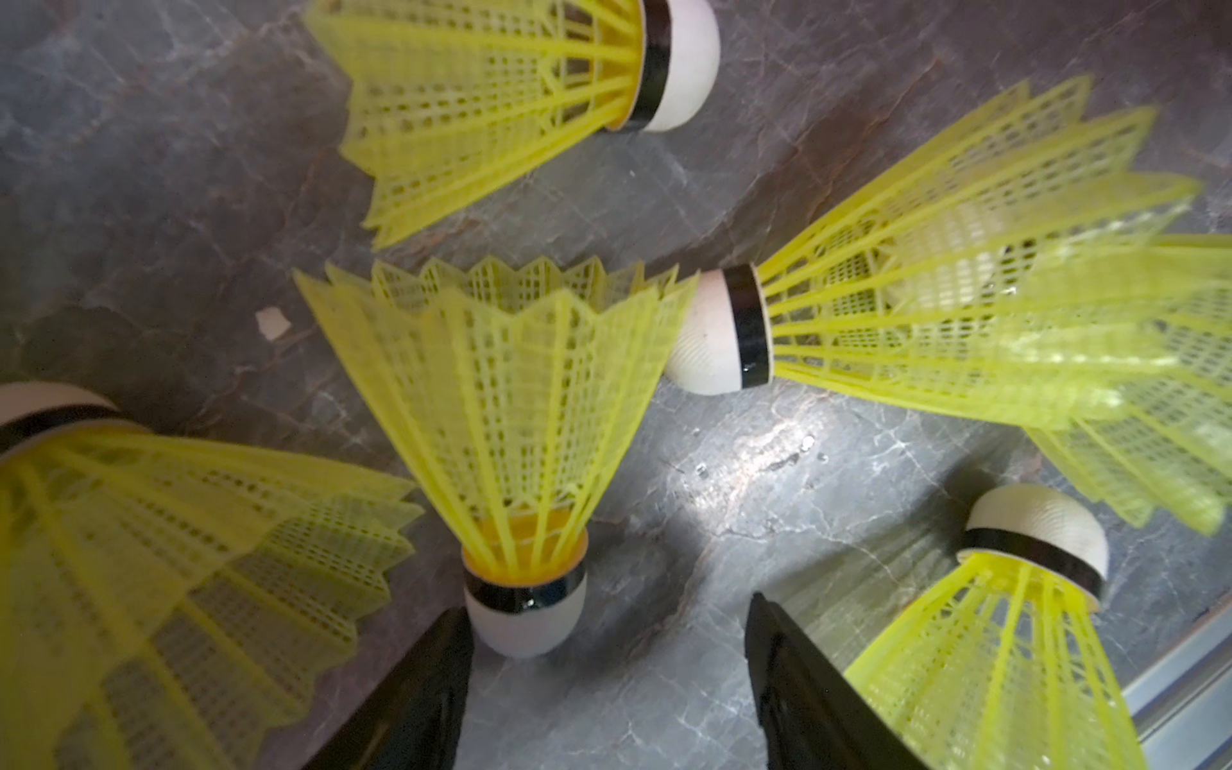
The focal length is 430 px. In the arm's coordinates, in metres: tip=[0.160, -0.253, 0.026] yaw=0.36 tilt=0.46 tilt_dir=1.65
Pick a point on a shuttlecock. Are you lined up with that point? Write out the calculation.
Shuttlecock: pixel (194, 563)
Where the gripper would land: (601, 586)
Offset right in the picture: about -0.058 m
Offset up in the picture: about 0.029 m
Picture right, in the arm's axes = (cos(yaw), sin(yaw)) = (cos(0.36), sin(0.36)) = (0.936, 0.352)
Picture up, in the arm's axes = (-sin(yaw), cos(yaw)) = (-0.352, 0.936)
Move = offset right * picture right + offset up * picture up = -0.058 * (0.936, 0.352) + 0.029 * (-0.352, 0.936) = (-0.064, 0.007) m
New position = tip + move = (0.160, -0.253) + (-0.064, 0.007) = (0.096, -0.246) m
Length of the move = sqrt((-0.064)^2 + 0.007^2) = 0.064 m
Lined up (within 0.02 m)? 0.064 >= 0.02, so no
